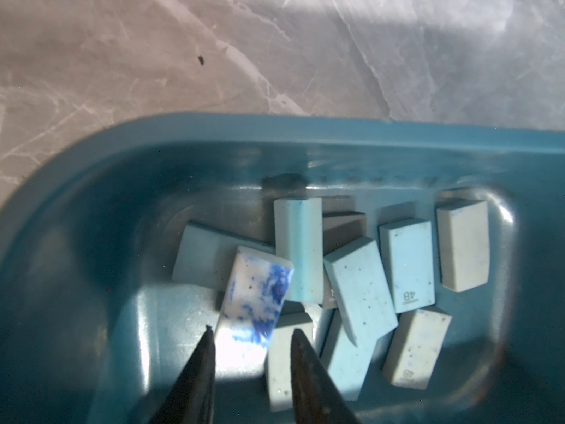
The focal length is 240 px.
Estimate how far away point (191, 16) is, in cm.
10.5
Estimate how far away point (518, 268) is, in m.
0.143
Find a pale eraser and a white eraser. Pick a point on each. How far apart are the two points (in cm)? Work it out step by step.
Pale eraser: at (407, 252), depth ≈ 12.5 cm
White eraser: at (461, 218), depth ≈ 12.8 cm
Gap in the image plane ≈ 3.6 cm
Depth gap = 12.8 - 12.5 = 0.3 cm
Distance = √(gap in the image plane² + depth gap²) = √(3.6² + 0.3²) = 3.6 cm
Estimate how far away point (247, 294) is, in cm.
10.6
